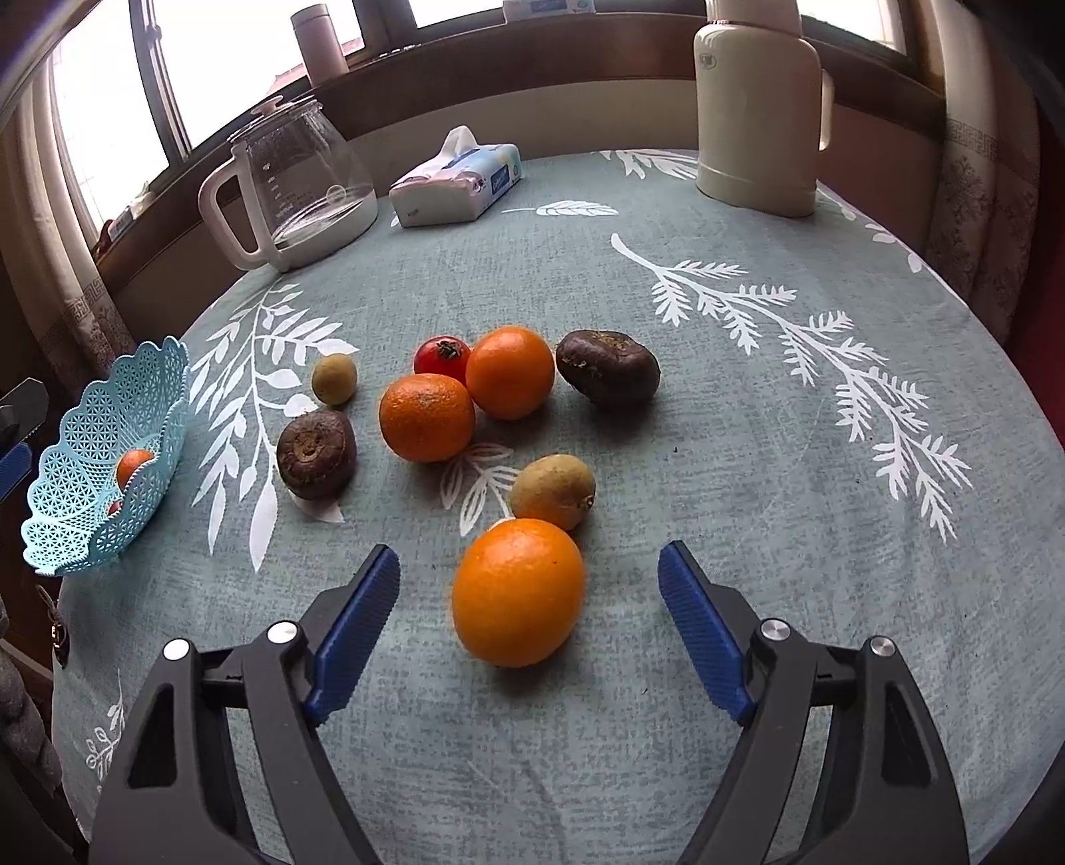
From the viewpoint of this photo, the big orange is 10.0 cm away.
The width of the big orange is 3.6 cm.
